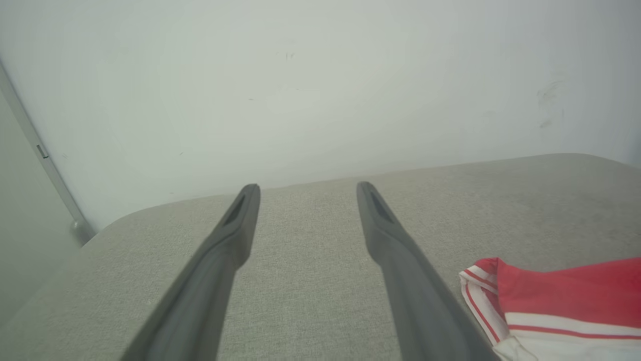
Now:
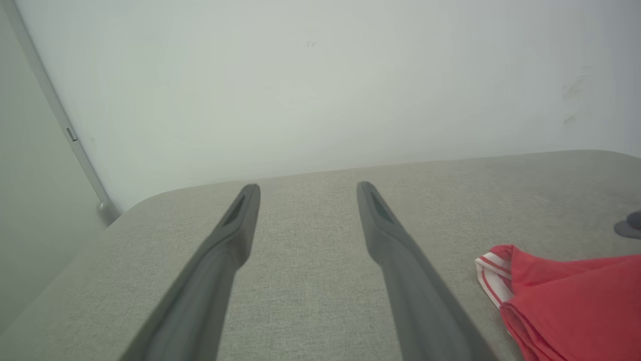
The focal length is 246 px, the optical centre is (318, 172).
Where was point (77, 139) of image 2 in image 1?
[48, 156]
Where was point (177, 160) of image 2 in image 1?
[155, 175]
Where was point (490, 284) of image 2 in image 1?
[473, 298]
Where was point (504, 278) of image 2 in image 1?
[488, 291]
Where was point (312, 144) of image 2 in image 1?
[294, 155]
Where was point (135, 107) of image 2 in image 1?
[110, 121]
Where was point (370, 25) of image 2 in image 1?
[348, 36]
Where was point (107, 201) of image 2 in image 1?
[81, 220]
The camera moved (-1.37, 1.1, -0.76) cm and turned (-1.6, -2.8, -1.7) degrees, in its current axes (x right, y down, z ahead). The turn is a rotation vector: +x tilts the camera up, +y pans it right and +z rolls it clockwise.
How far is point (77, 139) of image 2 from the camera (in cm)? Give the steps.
Match in image 1: (48, 156)
Lens distortion: too large to triangulate
Estimated depth ≈ 67.9 cm
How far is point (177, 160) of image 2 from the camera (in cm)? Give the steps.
Match in image 1: (155, 175)
Lens distortion: small
Corrected for the turn = (155, 175) rotated by (1.6, 2.8, 1.7) degrees = (172, 164)
Parallax in x = 172 − 177 = -5 px, too small to triangulate
Estimated depth ≈ 71.8 cm
